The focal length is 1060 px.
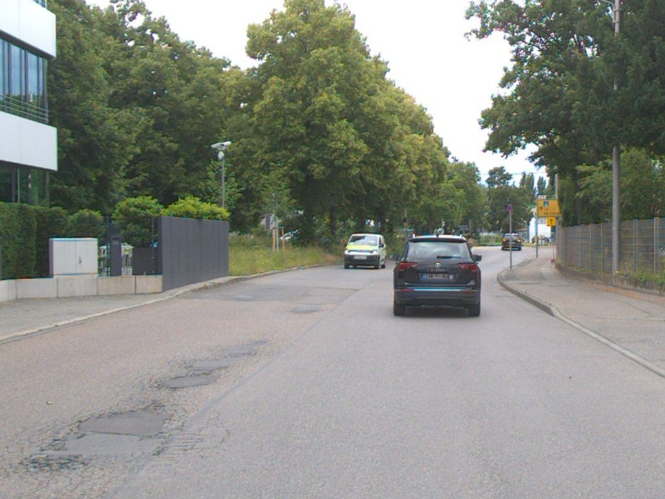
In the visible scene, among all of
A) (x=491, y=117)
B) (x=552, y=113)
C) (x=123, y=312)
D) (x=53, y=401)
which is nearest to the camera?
(x=53, y=401)

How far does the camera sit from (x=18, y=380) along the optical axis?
12526 millimetres

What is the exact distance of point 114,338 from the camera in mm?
17841

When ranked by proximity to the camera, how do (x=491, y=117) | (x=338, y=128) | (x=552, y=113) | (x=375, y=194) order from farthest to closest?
(x=375, y=194)
(x=338, y=128)
(x=491, y=117)
(x=552, y=113)

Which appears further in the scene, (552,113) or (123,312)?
(552,113)

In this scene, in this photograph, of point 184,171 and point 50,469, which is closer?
point 50,469

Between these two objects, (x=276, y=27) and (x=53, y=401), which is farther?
(x=276, y=27)

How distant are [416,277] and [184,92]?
46028 mm

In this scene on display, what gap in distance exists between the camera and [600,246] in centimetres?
3338

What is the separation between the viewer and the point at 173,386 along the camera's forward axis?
38.2 feet

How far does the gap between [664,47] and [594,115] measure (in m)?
2.98

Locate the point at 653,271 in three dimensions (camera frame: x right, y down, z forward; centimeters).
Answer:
(792, 51, 2559)

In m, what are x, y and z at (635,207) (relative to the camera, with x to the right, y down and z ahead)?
(9.39, -1.23, 32.12)

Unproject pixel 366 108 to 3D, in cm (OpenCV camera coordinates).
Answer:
(199, -788, 6240)

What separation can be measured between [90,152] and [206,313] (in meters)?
26.6

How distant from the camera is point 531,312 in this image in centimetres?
2358

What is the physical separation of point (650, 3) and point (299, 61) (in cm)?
3740

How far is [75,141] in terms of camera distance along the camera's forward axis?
155 feet

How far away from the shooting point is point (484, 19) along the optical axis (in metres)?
40.5

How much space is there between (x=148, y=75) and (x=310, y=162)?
33.6 ft

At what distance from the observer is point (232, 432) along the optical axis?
861cm

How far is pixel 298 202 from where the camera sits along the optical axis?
67.0m

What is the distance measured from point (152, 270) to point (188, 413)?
19726 millimetres
